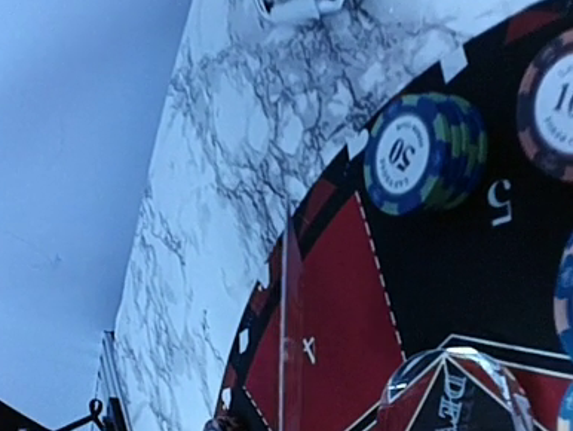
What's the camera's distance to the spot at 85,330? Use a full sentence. In camera coordinates, the spot at 85,330 has a depth of 67.6 cm.
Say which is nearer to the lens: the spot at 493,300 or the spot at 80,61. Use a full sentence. Checking the spot at 493,300 against the spot at 80,61, the one with less depth is the spot at 493,300.
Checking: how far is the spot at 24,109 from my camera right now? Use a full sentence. In camera coordinates, the spot at 24,109 has a depth of 50.9 cm.
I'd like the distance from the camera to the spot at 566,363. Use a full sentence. In camera coordinates, the spot at 566,363 has a depth of 11.8 cm.
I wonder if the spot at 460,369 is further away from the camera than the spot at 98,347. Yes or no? No
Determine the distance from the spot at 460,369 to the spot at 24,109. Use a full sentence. The straight-line distance between the spot at 460,369 and the spot at 24,109 is 52.6 cm.
